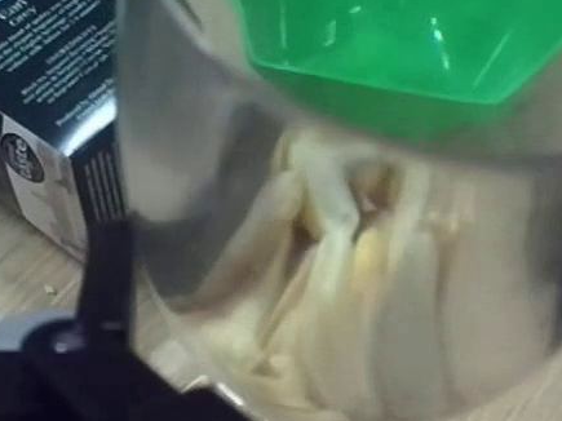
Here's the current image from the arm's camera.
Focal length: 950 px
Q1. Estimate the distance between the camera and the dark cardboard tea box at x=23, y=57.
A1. 29.9 cm

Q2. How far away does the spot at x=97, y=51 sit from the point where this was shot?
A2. 29.9 cm

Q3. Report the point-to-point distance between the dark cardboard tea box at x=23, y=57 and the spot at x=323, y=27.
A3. 15.6 cm

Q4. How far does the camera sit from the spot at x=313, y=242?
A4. 11.7 cm

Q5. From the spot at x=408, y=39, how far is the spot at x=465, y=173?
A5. 7.3 cm

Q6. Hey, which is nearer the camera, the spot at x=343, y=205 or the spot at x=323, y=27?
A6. the spot at x=343, y=205

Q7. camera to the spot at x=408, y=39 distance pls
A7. 17.5 cm

